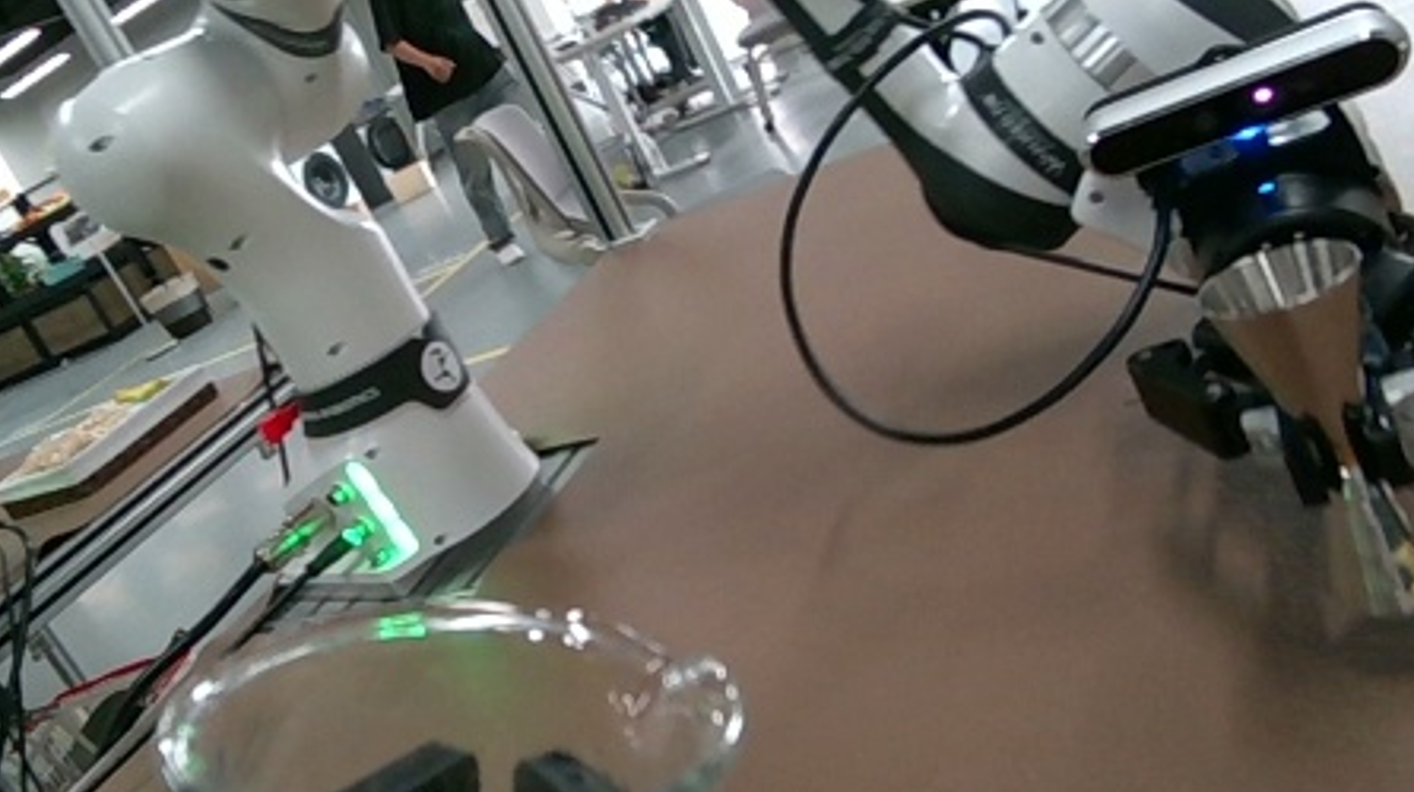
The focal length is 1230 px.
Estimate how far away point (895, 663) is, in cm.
53.1
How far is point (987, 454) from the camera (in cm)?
65.3
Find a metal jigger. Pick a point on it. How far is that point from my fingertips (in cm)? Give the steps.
Where the fingertips would meet: pixel (511, 778), depth ≈ 16.4 cm
Metal jigger: pixel (1285, 302), depth ≈ 40.2 cm
Forward = object depth − fingertip depth = 40.2 − 16.4 = 23.8 cm
Right of the fingertips ≈ 23.9 cm
Down from the fingertips ≈ -6.9 cm
Total distance = √(forward² + right² + down²) = √(23.8² + 23.9² + (-6.9)²) = 34.4 cm
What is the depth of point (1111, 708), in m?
0.450
